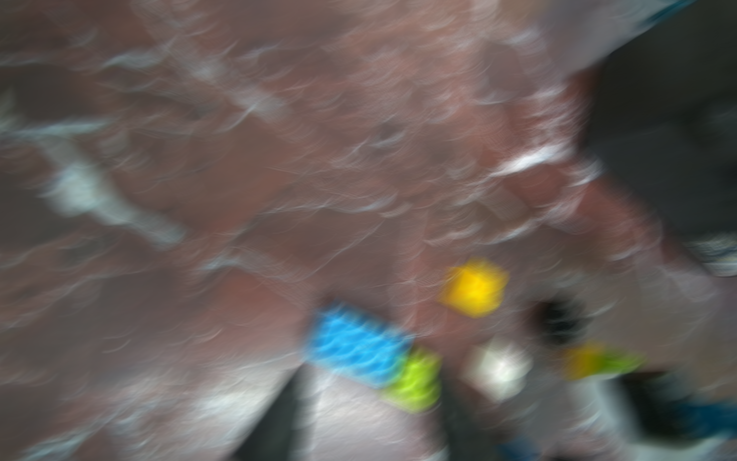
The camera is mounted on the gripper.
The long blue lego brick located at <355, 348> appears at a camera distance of 18 centimeters.
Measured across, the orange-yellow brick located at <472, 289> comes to 4 centimeters.
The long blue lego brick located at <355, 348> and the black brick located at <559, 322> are 21 centimeters apart.
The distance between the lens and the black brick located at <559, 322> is 25 centimeters.
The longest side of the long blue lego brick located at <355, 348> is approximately 7 centimeters.
